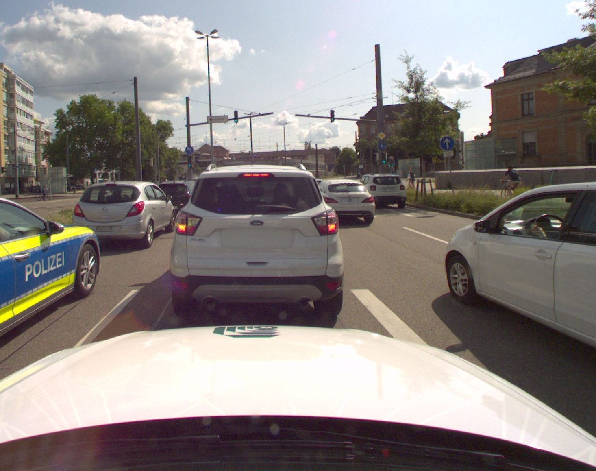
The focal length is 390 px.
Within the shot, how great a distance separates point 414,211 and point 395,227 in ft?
18.8

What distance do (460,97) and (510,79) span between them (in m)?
31.4

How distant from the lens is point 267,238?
148 inches

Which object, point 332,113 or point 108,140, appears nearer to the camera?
point 332,113

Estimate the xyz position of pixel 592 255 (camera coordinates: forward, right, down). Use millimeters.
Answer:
(3382, 2161, 115)

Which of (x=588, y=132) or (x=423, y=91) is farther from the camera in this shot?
(x=423, y=91)

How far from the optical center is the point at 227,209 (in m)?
3.66

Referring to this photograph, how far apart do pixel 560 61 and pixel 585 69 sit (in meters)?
0.54

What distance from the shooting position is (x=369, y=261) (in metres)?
7.45

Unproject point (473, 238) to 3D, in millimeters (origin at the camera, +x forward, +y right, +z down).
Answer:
(4893, 1941, -4)

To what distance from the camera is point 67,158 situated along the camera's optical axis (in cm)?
6820

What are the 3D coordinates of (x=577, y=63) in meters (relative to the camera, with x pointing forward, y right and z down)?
(9.53, 6.24, -3.90)

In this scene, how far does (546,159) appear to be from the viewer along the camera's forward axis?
4425cm

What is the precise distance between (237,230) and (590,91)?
9.96 m

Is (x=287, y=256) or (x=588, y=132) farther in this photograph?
(x=588, y=132)

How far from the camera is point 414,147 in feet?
68.4

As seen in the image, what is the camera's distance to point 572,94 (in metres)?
10.1

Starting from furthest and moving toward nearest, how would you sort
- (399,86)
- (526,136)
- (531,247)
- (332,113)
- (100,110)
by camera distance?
(100,110) > (526,136) > (332,113) > (399,86) > (531,247)

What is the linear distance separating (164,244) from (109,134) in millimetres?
73609

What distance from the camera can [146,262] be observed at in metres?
6.90

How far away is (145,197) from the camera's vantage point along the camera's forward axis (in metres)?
8.42

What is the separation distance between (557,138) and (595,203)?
46907 mm

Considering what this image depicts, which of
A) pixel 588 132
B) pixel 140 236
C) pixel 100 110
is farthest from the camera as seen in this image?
pixel 100 110
